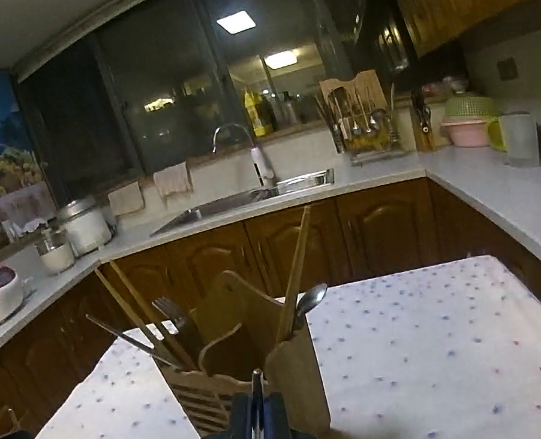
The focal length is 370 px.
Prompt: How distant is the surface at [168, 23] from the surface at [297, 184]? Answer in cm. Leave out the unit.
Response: 128

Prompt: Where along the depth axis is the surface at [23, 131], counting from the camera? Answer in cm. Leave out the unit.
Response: 207

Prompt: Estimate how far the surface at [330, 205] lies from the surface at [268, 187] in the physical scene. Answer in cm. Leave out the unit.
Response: 50

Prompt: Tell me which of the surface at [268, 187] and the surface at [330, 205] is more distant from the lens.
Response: surface at [268, 187]

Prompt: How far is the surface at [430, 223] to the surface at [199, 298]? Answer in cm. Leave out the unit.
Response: 98

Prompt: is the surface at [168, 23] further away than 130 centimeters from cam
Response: yes

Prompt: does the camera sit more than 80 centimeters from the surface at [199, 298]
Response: yes

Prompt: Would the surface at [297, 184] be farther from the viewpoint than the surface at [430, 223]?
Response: yes

